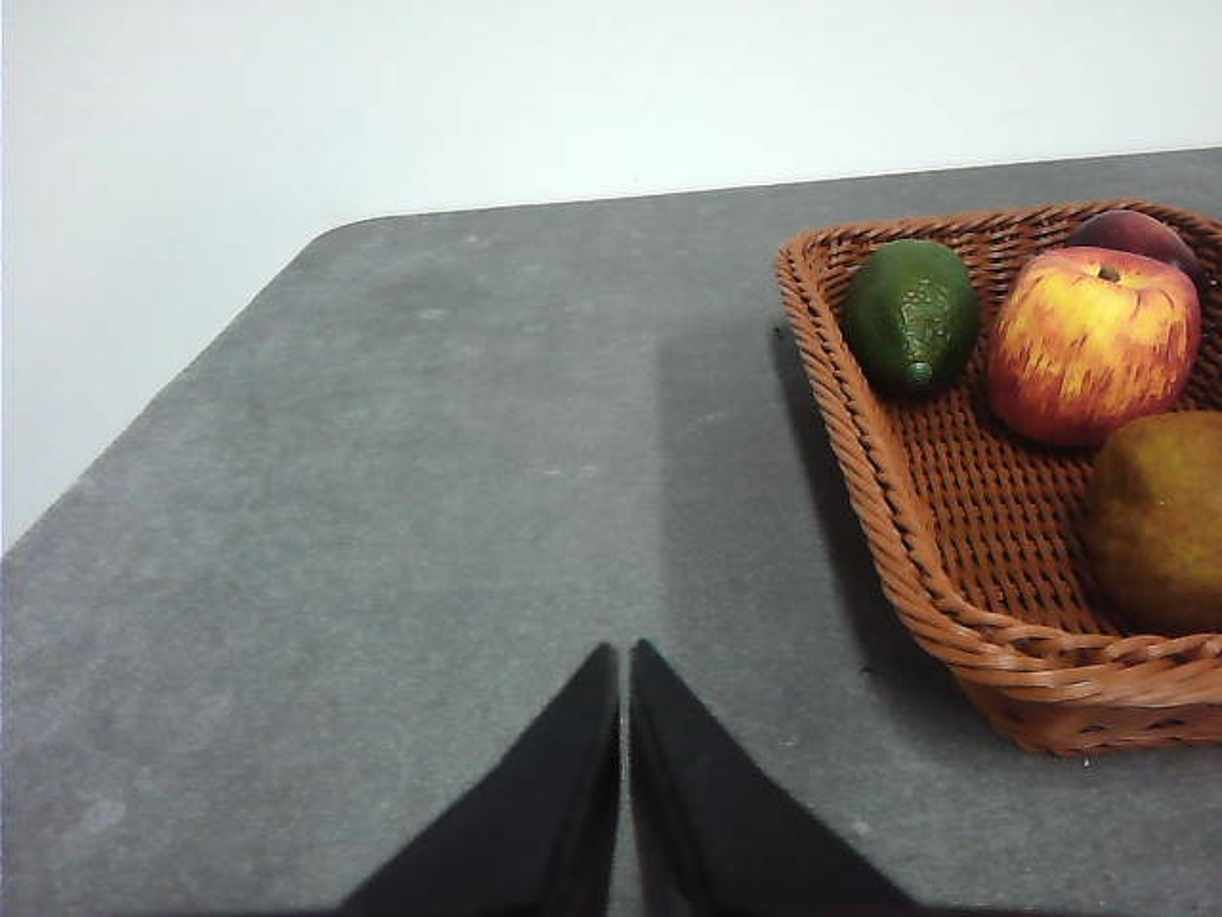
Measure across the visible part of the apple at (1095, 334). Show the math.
Physical span ≈ 7.4 cm
Edge pixels: (1068, 444), (1116, 251)
Span in pixels = sqrt((1116 - 1068)^2 + (444 - 251)^2) = 199 px
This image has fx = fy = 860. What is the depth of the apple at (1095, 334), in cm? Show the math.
Depth = focal length * physical span / span in pixels = 860 * 7.4 / 199 = 32.0 cm
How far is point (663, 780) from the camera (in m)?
0.09
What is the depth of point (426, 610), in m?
0.31
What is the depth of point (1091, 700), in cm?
18.7
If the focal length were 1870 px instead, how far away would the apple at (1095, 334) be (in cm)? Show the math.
Depth = focal length * physical span / span in pixels = 1870 * 7.4 / 199 = 69.5 cm
